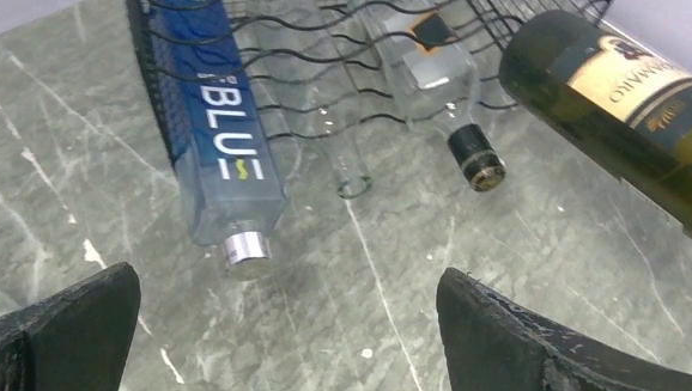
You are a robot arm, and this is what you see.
The depth of the blue bottle at (x=222, y=152) is 36 cm.
The wine bottle at (x=663, y=127) is at a depth of 31 cm.
From where the picture was taken, pixel (x=609, y=298) is about 43 cm away.
